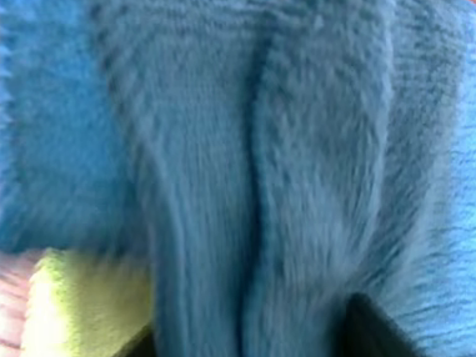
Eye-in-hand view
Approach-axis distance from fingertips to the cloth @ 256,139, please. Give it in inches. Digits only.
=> 0.7
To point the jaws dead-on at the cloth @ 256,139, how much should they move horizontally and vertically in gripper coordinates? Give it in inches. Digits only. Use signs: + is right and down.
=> [-0.1, -1.4]
